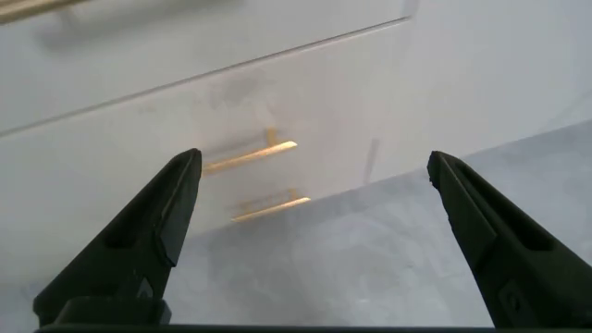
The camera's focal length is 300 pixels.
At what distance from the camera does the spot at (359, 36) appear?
30.5 centimetres
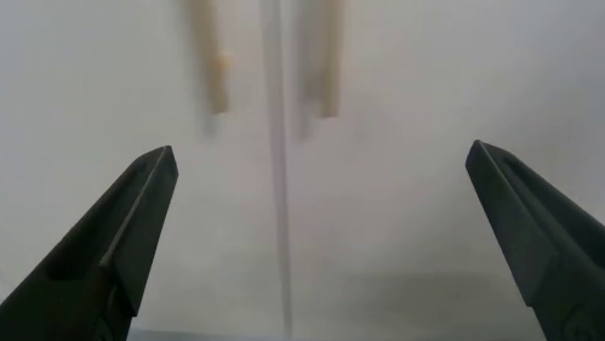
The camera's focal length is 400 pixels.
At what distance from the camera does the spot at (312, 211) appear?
36.1 centimetres
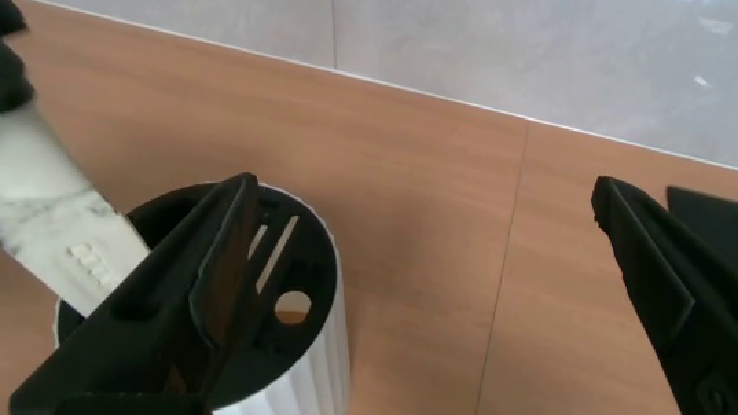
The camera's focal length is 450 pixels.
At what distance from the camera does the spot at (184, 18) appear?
72.6 centimetres
